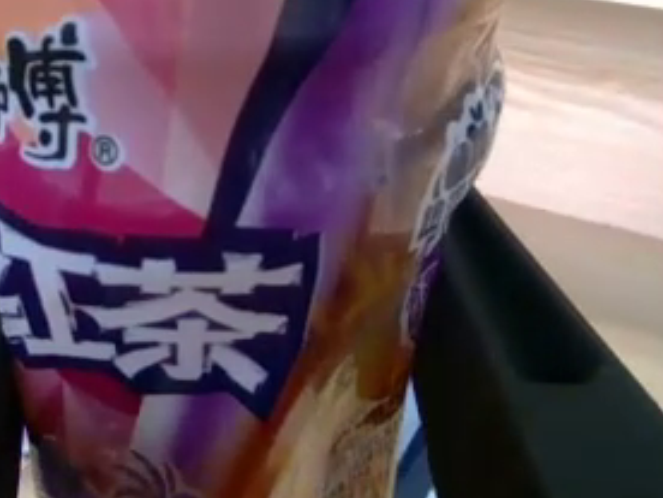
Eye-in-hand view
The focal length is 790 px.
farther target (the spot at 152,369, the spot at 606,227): The spot at 606,227
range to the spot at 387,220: 8 cm
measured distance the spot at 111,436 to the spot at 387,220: 4 cm
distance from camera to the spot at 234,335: 8 cm
